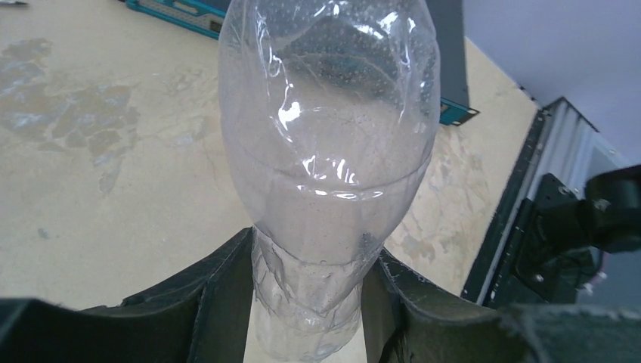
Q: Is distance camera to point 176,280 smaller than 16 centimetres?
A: Yep
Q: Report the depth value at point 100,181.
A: Looking through the camera, point 100,181 is about 29.7 centimetres away.
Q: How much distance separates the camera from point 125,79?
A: Along the camera's viewing axis, point 125,79 is 33.6 centimetres out.
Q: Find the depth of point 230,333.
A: Point 230,333 appears at a camera distance of 9.9 centimetres.
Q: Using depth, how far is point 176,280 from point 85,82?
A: Measured point to point, point 176,280 and point 85,82 are 33.0 centimetres apart.
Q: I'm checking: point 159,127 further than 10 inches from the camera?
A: Yep
